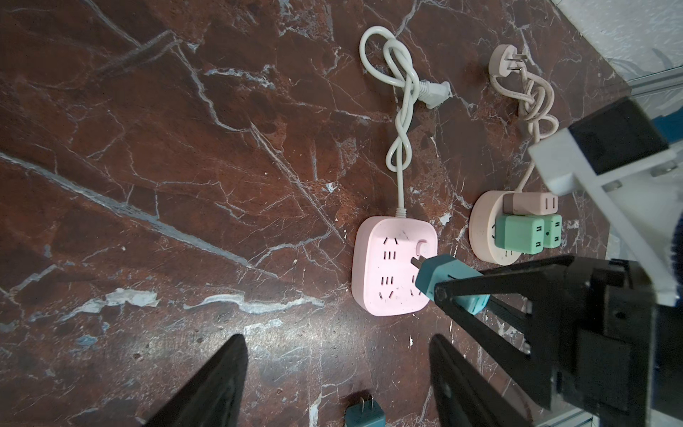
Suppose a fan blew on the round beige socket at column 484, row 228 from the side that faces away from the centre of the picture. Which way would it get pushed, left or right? left
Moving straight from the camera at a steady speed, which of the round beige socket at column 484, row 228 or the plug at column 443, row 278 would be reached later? the round beige socket
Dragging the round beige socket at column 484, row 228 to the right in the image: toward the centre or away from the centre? away from the centre
